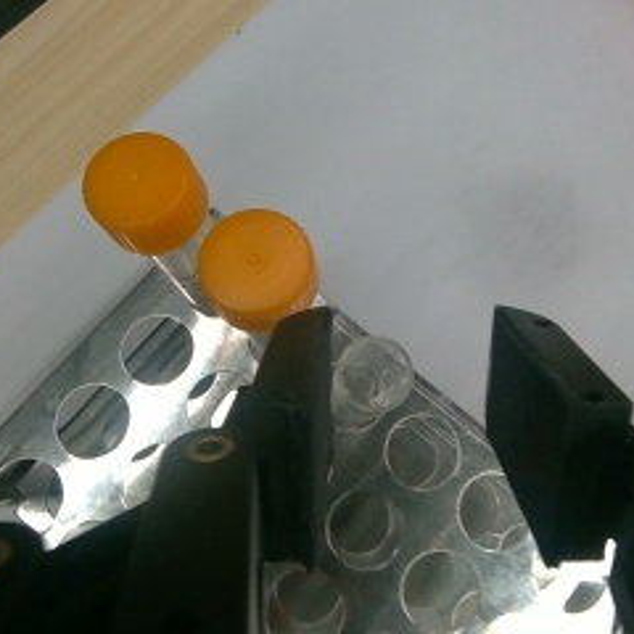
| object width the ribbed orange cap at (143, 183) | 2.2 cm. |
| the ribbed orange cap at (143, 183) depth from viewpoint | 10.3 cm. |
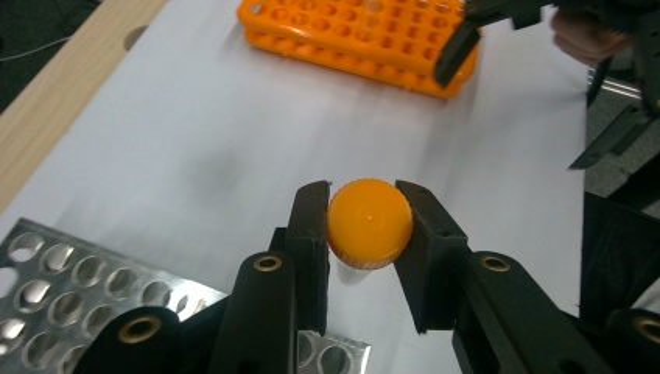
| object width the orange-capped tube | 2.0 cm. |
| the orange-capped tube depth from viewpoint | 7.9 cm. |
